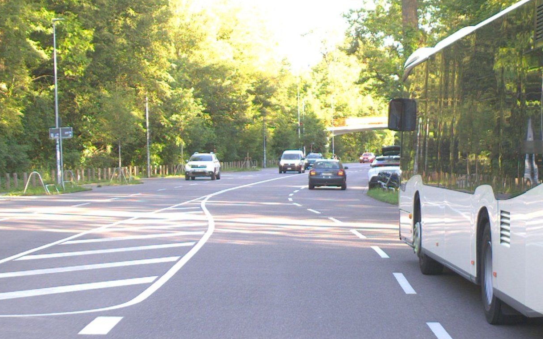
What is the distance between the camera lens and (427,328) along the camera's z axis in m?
14.5

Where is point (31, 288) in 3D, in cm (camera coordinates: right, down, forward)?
(-293, 145, 1867)

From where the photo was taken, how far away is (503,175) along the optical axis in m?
13.9

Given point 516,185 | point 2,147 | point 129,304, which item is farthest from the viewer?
point 2,147

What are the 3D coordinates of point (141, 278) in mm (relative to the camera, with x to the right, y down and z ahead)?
(-1717, 1432, 20220)

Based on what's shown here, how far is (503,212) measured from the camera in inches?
546

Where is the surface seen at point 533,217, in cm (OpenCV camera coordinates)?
(210, 38, 1221)

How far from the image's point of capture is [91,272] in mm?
21077

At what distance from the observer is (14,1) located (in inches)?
3096

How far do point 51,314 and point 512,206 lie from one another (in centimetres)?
506

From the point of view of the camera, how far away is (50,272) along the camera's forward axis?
69.5 ft

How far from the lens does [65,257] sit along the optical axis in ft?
79.1

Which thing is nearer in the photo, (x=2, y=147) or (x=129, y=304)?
(x=129, y=304)

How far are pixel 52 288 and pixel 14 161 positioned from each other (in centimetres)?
5915

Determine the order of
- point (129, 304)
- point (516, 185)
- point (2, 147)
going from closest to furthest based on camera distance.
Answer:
point (516, 185), point (129, 304), point (2, 147)

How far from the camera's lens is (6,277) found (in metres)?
20.1

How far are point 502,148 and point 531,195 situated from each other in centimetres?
166

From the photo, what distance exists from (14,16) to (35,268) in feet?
195

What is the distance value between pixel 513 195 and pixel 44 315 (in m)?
5.03

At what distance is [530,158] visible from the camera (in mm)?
12622

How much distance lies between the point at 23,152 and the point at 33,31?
6.24 meters

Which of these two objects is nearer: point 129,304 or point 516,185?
point 516,185
